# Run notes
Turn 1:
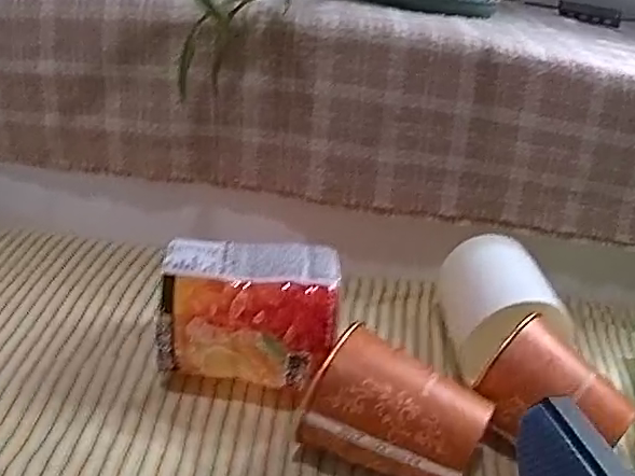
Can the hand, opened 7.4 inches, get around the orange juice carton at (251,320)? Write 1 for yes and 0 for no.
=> 1
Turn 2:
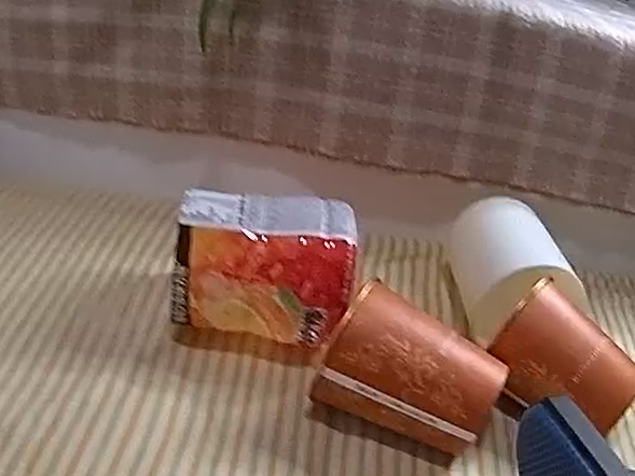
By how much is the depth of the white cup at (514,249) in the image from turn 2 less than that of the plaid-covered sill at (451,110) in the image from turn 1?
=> 2.4 inches
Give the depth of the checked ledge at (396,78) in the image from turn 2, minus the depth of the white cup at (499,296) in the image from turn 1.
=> 2.7 inches
